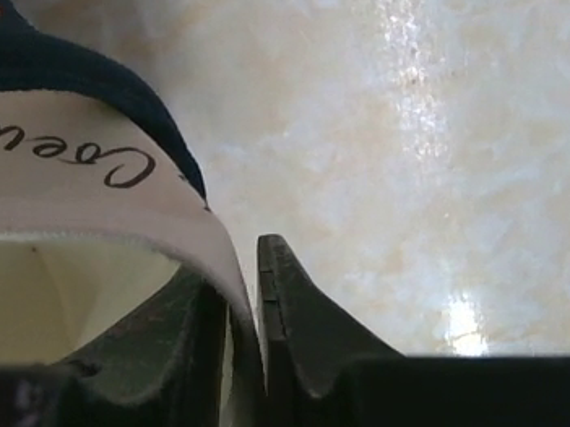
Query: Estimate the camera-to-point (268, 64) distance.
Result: 0.292 m
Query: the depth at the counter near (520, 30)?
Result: 0.290 m
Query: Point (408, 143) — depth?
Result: 0.313 m
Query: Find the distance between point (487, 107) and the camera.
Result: 0.307 m
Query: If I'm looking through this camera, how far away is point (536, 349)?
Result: 0.375 m
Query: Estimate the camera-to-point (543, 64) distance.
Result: 0.298 m
